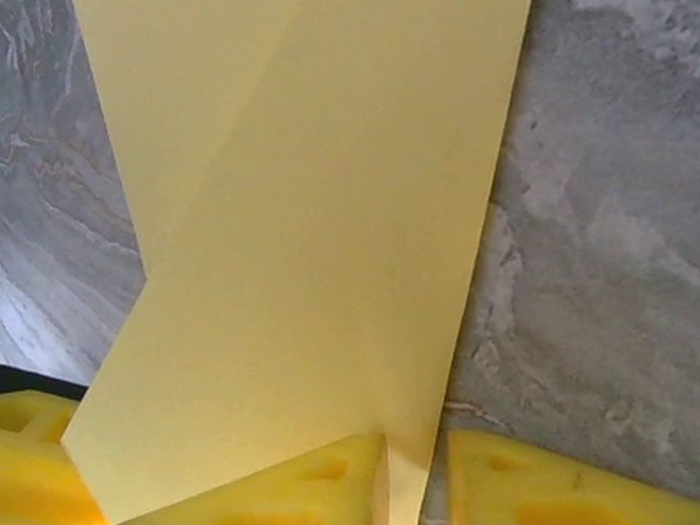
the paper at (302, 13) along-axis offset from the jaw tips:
0.023 m
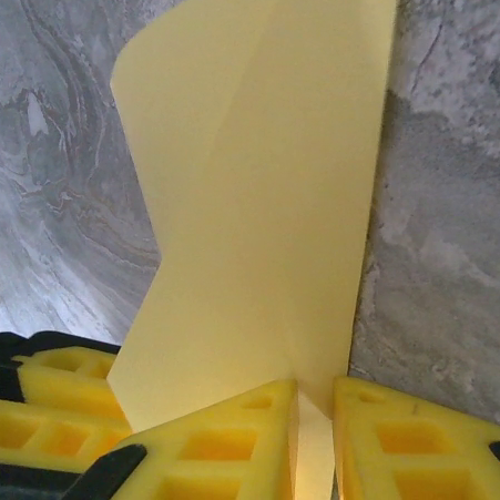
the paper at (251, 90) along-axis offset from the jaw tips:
0.021 m
